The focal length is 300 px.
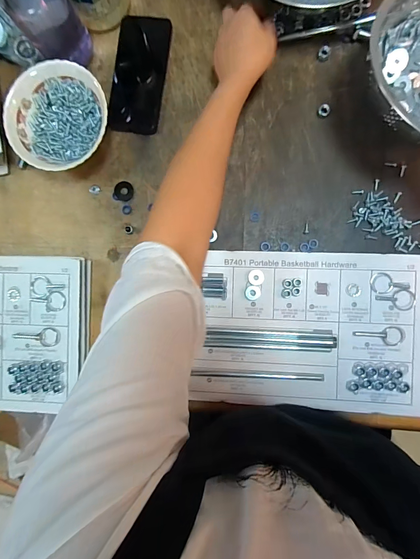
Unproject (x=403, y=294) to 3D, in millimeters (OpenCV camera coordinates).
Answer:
(274, 21, 429)

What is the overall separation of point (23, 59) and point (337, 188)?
20.22 inches

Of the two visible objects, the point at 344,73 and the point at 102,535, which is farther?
the point at 344,73

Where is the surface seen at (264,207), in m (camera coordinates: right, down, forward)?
(0.080, -0.107, 0.449)

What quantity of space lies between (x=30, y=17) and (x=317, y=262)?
511 millimetres

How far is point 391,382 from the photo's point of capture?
1.394 ft

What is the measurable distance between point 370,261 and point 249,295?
17.9 cm

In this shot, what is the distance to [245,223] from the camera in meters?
0.45

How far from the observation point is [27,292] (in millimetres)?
446

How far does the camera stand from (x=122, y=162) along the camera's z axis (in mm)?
477

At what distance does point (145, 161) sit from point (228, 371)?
34.6 centimetres

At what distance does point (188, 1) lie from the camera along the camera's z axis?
0.46 metres

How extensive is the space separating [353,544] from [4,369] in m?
0.47

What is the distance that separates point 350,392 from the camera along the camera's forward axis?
1.427 feet

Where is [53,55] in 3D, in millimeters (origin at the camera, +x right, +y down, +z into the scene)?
(-230, -329, 445)

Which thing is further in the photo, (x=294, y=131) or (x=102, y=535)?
(x=294, y=131)

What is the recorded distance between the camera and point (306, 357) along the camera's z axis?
1.450ft

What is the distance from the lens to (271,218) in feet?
1.47

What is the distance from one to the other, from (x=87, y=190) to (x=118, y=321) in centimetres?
31.0

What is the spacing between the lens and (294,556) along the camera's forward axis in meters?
0.17

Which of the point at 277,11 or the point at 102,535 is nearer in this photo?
the point at 102,535
